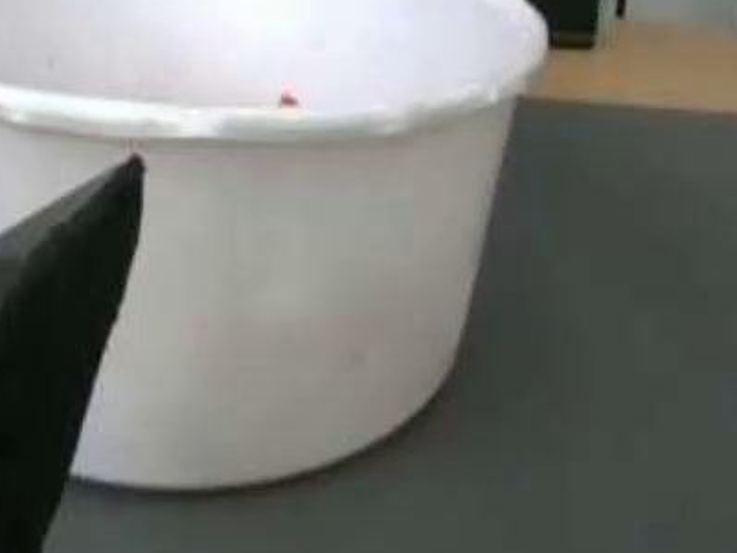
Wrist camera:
The straight-line distance between the bowl @ (x=179, y=177) and the spot at (x=627, y=208) is 30.1 centimeters.
The spot at (x=682, y=287) has a depth from the camera of 39.0 centimeters.
Seen from the camera, the spot at (x=627, y=208) lies at a depth of 45.8 centimeters.
Measured from the camera, the bowl @ (x=179, y=177) is 21.7 centimeters away.
The real-world distance between the spot at (x=554, y=305) and the spot at (x=682, y=287) is approximately 6.5 centimeters.
Of the spot at (x=100, y=217) and the spot at (x=201, y=116), the lower depth value goes to the spot at (x=100, y=217).
Between the spot at (x=585, y=241) and the spot at (x=530, y=41), the more distant from the lens is the spot at (x=585, y=241).
The distance between the lens and the spot at (x=554, y=305) is 37.2 centimeters.
